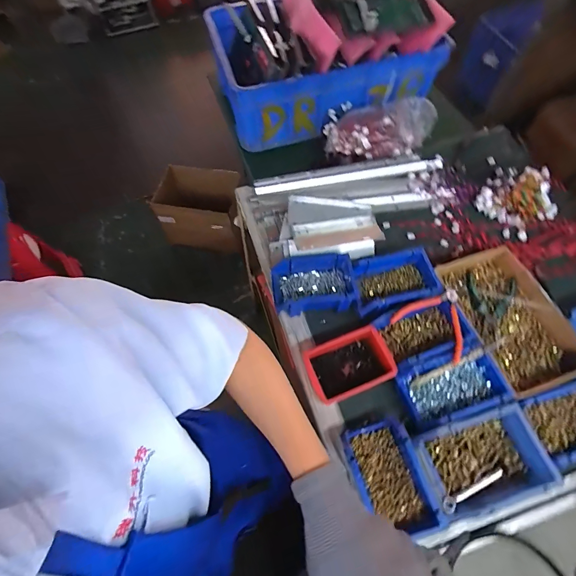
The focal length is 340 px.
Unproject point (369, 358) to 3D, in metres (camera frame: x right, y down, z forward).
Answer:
(0.157, 0.135, 0.653)

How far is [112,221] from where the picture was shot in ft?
5.917

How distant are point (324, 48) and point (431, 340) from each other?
0.791 metres

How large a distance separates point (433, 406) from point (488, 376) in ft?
0.375

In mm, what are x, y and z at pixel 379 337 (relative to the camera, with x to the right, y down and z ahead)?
(169, 92, 630)

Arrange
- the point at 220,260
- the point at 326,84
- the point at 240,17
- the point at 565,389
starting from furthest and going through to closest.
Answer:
the point at 220,260 > the point at 240,17 > the point at 326,84 > the point at 565,389

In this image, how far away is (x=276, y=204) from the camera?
0.808 metres

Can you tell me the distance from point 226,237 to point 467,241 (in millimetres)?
991

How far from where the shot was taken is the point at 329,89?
2.916 feet

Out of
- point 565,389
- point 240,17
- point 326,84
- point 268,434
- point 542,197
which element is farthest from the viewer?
point 240,17

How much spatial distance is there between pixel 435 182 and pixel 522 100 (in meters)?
1.696

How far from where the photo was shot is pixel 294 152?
3.396 feet

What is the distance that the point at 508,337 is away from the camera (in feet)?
2.139

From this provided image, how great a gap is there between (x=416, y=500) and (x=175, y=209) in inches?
53.09

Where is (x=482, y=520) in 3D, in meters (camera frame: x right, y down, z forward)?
(0.318, 0.380, 0.560)

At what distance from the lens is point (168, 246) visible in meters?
1.620

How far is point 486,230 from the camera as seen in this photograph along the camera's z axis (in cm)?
79.1

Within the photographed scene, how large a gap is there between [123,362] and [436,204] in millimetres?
802

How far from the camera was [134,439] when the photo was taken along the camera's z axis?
9.26 inches

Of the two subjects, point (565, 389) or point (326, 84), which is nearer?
point (565, 389)

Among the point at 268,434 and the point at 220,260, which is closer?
the point at 268,434

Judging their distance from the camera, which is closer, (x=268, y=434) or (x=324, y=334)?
(x=268, y=434)

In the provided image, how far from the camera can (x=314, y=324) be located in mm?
689
